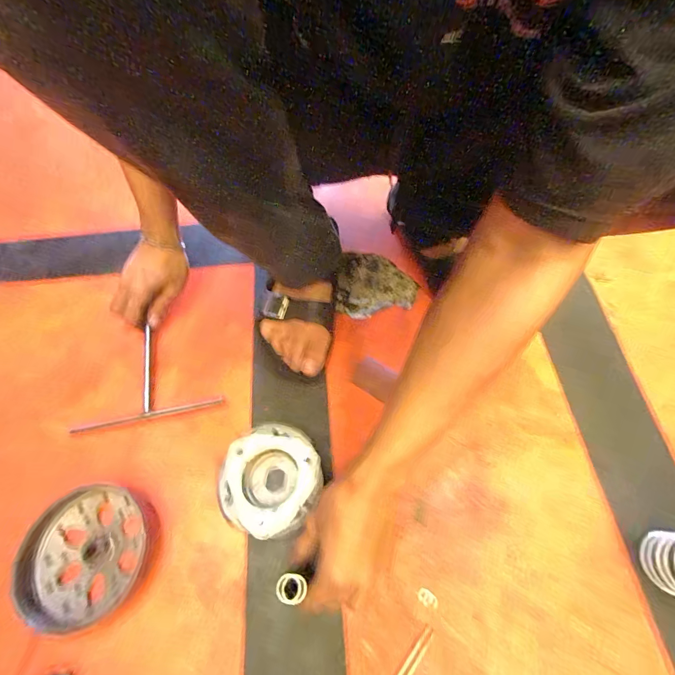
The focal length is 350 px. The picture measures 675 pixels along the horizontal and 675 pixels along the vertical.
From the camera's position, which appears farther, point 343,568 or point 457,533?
point 457,533

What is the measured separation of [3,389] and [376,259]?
1.928 ft

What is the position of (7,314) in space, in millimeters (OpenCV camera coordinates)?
(-521, -36, 552)

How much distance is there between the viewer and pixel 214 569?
0.39 metres

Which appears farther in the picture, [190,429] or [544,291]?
[190,429]

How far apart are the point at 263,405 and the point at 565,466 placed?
37.5cm

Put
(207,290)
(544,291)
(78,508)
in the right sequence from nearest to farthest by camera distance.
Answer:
(544,291)
(78,508)
(207,290)

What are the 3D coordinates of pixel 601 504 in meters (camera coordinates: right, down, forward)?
(0.296, 0.188, 0.392)

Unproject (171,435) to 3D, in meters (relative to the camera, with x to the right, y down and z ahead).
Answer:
(-0.210, 0.124, 0.442)

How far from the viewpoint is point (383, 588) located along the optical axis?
369 mm

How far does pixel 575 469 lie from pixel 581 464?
0.43 inches

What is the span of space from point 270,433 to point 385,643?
0.788 ft

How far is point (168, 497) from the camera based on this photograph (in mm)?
414

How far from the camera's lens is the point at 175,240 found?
1.550 feet

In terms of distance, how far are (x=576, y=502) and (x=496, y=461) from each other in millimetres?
90

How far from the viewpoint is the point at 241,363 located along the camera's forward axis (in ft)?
1.62

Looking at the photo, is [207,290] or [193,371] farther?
[207,290]

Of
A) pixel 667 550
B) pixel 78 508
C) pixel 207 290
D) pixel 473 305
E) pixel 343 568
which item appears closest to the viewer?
pixel 473 305

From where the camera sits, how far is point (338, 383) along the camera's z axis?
475mm

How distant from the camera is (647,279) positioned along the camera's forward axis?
552 millimetres

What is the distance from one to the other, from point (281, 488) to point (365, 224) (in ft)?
1.61

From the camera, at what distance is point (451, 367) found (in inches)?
10.70

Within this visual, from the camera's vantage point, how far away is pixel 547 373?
45.1 centimetres
